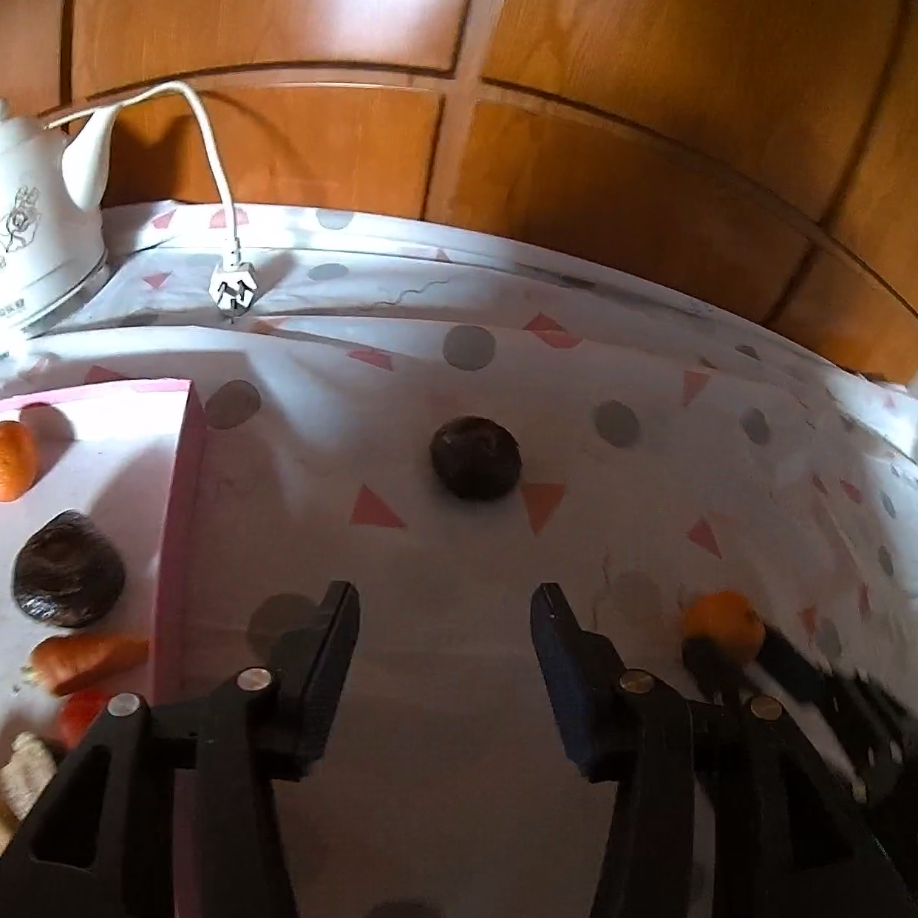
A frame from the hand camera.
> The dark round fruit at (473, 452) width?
1.6 inches
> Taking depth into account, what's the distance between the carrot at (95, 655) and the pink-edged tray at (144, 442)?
4.2 inches
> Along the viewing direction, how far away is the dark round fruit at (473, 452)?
7.8 inches
